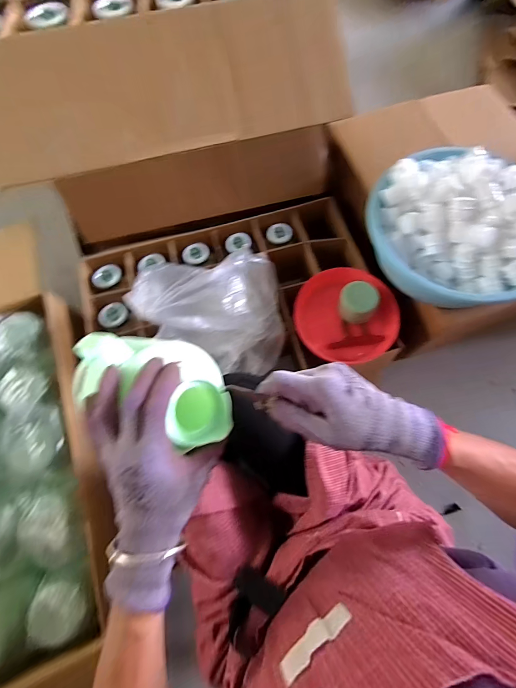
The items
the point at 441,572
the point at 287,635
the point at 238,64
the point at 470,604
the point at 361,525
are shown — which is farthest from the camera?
the point at 238,64

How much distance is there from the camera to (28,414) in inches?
25.70

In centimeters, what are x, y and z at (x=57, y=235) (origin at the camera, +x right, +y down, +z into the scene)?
(-51.3, -28.6, 85.9)

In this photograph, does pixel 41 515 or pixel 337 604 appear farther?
pixel 41 515

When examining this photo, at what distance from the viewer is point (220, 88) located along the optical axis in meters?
0.560

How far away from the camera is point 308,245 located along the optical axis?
808 millimetres

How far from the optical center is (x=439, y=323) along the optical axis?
704 millimetres

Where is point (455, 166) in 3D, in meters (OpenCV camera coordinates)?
(0.400, -0.360, 0.597)

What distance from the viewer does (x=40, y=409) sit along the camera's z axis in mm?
666

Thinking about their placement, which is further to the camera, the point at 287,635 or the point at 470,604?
the point at 287,635

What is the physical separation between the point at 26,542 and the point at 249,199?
0.845m

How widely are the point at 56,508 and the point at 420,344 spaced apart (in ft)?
2.774

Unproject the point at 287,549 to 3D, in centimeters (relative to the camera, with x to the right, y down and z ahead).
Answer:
(4.4, 27.5, 46.3)

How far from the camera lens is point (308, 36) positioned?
0.511 metres

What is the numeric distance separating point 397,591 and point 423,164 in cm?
68.2

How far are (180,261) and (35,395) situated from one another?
41.1 cm

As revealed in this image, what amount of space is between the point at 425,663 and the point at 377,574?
91 mm

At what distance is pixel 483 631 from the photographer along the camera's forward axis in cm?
21.1

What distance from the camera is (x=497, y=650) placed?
0.648 ft

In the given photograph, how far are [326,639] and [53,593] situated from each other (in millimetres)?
507

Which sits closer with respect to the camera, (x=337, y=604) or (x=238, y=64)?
(x=337, y=604)

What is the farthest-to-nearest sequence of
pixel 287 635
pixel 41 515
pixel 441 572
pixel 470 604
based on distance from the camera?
pixel 41 515, pixel 287 635, pixel 441 572, pixel 470 604

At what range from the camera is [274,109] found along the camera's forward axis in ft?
1.836
